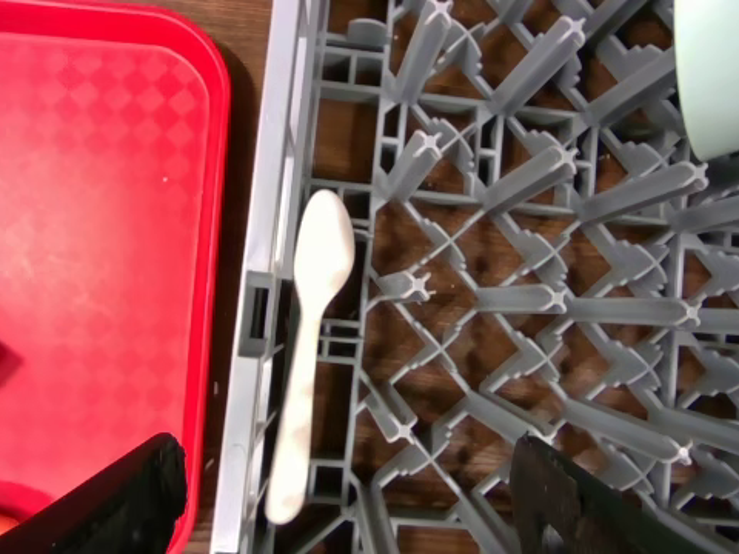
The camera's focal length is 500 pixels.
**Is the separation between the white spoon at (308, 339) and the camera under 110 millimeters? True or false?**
false

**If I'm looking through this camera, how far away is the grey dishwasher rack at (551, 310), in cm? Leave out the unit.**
19.3

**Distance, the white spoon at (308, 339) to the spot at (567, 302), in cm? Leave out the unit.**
14.3

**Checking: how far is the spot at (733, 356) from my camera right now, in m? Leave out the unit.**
0.277

